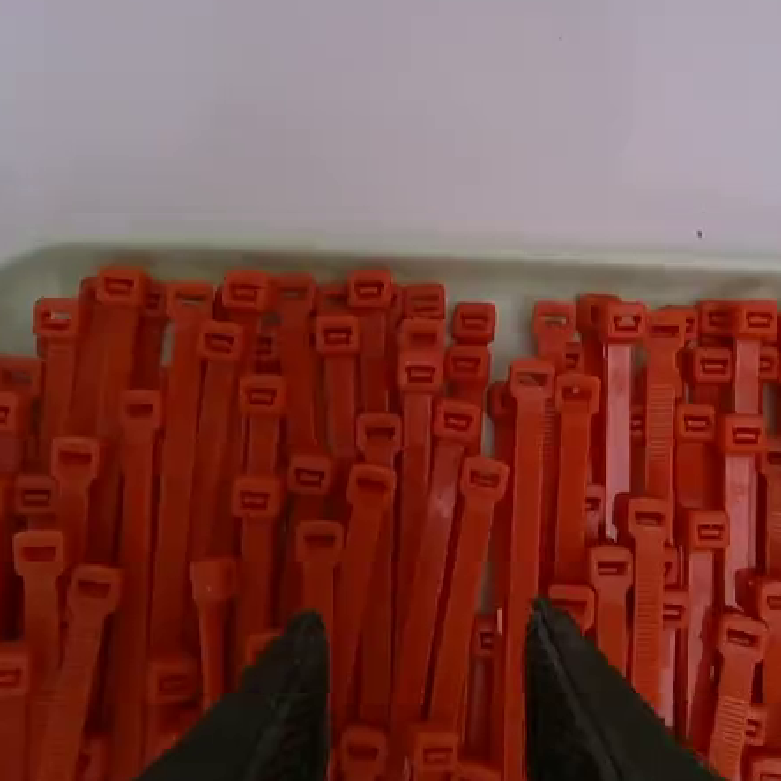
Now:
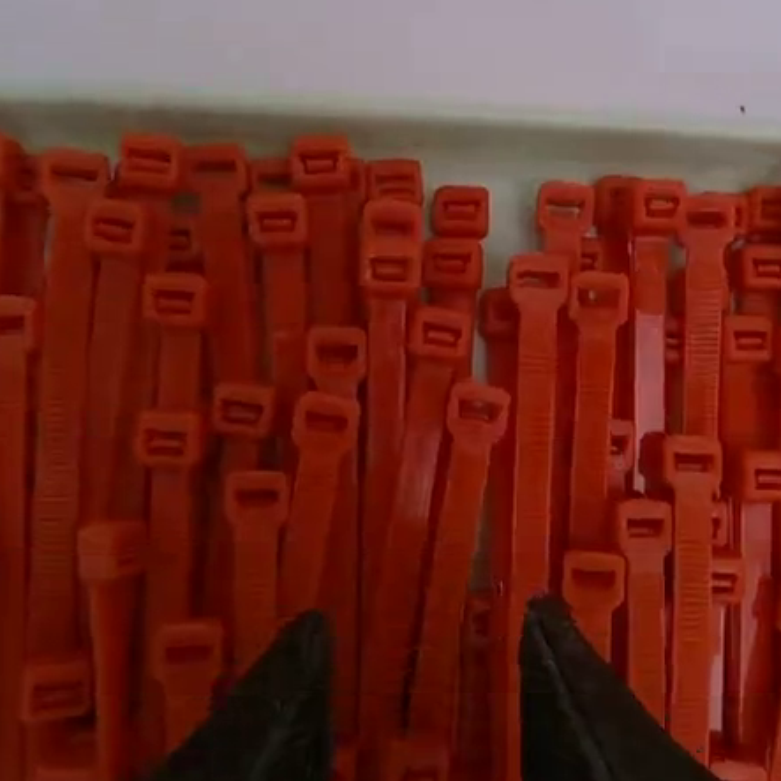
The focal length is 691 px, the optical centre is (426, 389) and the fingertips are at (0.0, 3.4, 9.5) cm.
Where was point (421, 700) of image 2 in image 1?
[438, 696]
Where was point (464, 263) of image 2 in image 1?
[475, 365]
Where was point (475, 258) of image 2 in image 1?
[484, 361]
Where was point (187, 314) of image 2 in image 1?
[270, 405]
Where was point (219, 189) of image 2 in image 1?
[294, 308]
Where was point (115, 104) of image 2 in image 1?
[221, 248]
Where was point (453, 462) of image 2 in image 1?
[465, 518]
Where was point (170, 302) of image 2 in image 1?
[258, 396]
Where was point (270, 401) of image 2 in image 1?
[330, 469]
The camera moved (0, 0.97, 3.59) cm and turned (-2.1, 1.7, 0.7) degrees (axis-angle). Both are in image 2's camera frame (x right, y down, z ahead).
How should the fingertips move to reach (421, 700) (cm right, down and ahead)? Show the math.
In image 1: (438, 696)
Lens distortion: small
Corrected for the turn = (438, 696) rotated by (2.1, -1.7, -0.7) degrees = (421, 666)
Disparity in y = 666 − 700 = -34 px
Pixels from centre = 666 − 389 = 277 px
Depth = (focal length × move down − pixels from centre × move ahead) / disparity = (691 × 0.97 − 277 × 3.59) / (-34) = (670.27 − 994.43) / (-34) = -324.16 / (-34) = 9.5 cm
Right of the camera = (x − centre x) × depth / focal length = (421 − 426) × 9.5 / 691 = -0.1 cm
Down from the camera = (y − centre y) × depth / focal length = (700 − 389) × 9.5 / 691 = 4.3 cm
Offset = (right, down, depth) − fingertips = (-0.1, 4.3, 9.5) − (0.0, 3.4, 9.5) = (-0.1, 0.9, 0.0) cm
Would closing now pinch that exact spot? yes
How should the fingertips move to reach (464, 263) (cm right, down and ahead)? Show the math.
In image 1: (475, 365)
Lens distortion: small
Corrected for the turn = (475, 365) rotated by (2.1, -1.7, -0.7) degrees = (454, 339)
Disparity in y = 339 − 263 = 76 px
Pixels from centre = 339 − 389 = -50 px
Depth = (focal length × move down − pixels from centre × move ahead) / disparity = (691 × 0.97 − (-50) × 3.59) / 76 = (670.27 − (-179.5)) / 76 = 849.77 / 76 = 11.2 cm
Right of the camera = (x − centre x) × depth / focal length = (464 − 426) × 11.2 / 691 = 0.6 cm
Down from the camera = (y − centre y) × depth / focal length = (263 − 389) × 11.2 / 691 = -2.0 cm
Offset = (right, down, depth) − fingertips = (0.6, -2.0, 11.2) − (0.0, 3.4, 9.5) = (0.6, -5.4, 1.7) cm
Would closing now pinch that exact spot? no
